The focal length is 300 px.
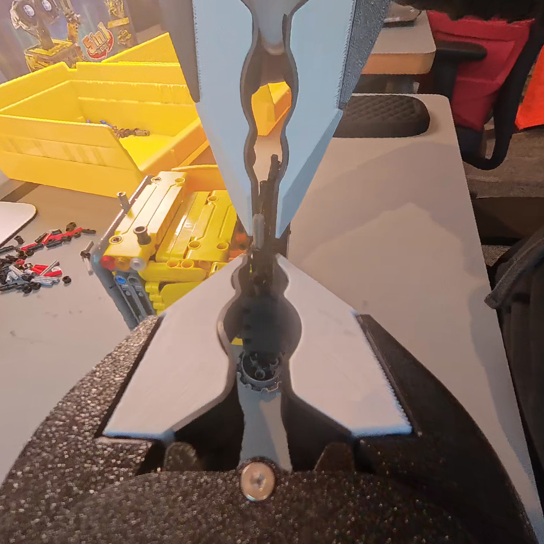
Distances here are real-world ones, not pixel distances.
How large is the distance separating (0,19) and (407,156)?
2.090 feet

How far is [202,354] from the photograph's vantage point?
0.263 ft

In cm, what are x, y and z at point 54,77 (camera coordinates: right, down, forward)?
(-35.9, -31.7, 51.5)

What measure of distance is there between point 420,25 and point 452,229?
0.640 metres

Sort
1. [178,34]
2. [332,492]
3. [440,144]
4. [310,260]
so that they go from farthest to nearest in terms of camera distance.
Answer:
[440,144] > [310,260] > [178,34] > [332,492]

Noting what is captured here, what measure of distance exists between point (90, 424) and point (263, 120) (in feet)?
1.666

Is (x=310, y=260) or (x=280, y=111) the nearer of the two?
(x=310, y=260)

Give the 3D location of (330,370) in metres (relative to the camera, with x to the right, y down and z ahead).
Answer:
(0.015, 0.026, 0.077)

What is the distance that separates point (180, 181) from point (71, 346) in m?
0.172

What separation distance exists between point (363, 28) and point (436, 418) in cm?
14.3

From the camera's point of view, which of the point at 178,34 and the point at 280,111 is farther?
the point at 280,111

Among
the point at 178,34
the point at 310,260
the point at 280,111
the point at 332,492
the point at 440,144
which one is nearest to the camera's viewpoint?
the point at 332,492

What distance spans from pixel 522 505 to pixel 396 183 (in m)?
0.333

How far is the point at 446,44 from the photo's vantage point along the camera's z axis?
2.606 feet

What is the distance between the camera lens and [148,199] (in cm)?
19.3

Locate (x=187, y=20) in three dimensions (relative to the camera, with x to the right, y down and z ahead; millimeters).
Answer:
(-34, -101, 129)

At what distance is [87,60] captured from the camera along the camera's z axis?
577 mm

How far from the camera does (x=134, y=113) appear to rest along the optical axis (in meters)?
0.533

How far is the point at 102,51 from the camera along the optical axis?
1.935ft

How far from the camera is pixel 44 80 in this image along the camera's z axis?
1.651 feet

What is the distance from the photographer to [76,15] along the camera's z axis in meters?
0.541

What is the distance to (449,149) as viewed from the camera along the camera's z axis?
0.446 m
